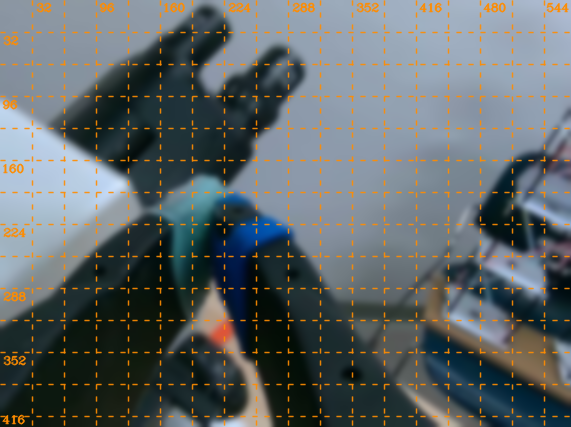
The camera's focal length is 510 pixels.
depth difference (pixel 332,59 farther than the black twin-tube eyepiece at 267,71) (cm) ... 85
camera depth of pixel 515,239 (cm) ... 125
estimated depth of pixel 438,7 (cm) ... 110
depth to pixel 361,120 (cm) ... 125
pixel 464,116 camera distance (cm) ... 130
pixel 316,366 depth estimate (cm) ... 7
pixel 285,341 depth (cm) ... 8
